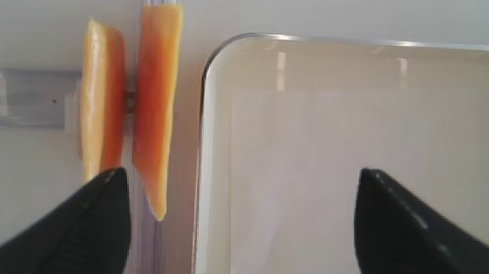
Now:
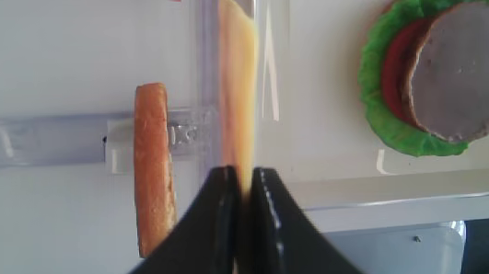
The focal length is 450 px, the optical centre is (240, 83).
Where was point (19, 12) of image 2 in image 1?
out of view
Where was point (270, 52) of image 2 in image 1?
out of view
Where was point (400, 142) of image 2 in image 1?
out of view
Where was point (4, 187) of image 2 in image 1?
out of view
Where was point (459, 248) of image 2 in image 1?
out of view
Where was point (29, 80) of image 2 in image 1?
out of view
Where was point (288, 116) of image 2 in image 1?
out of view
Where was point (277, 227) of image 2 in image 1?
on the gripper
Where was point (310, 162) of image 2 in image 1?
out of view
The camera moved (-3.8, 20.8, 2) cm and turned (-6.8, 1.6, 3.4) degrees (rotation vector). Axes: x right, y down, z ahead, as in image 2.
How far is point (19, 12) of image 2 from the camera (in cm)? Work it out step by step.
In image 1: out of view, so can't triangulate
Depth by eye ~ 27.3 cm
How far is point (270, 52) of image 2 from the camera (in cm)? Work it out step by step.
In image 1: out of view, so can't triangulate
Depth by eye ~ 30.9 cm
